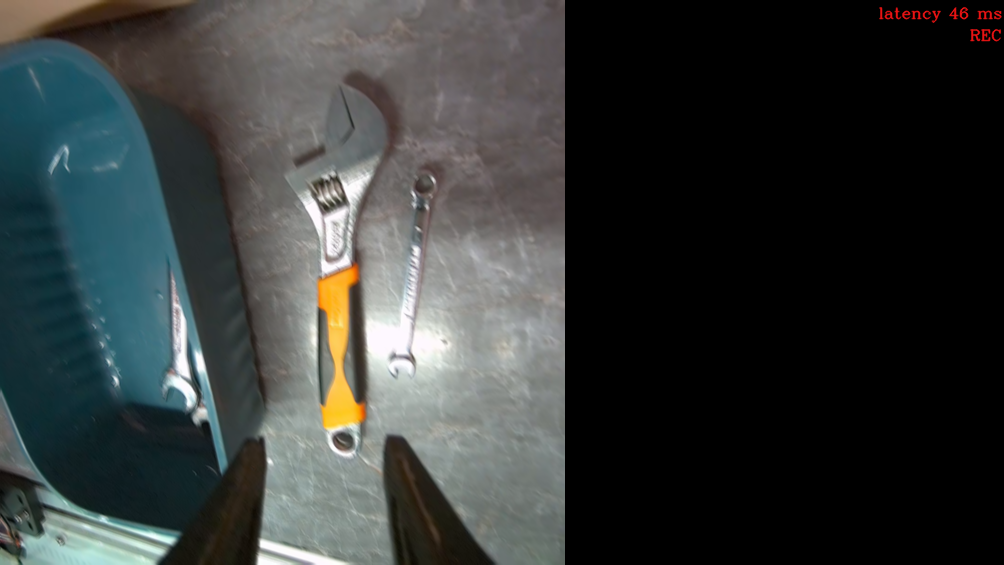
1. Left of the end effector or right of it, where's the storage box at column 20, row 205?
left
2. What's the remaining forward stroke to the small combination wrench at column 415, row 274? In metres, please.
0.095 m
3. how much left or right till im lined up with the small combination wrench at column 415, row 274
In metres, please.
right by 0.050 m
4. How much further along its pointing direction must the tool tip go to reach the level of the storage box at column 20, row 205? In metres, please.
0.145 m
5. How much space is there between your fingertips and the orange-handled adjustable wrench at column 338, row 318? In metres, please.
0.090 m
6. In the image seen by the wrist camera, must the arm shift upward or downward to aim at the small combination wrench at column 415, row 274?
up
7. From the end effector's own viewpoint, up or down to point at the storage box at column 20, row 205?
up
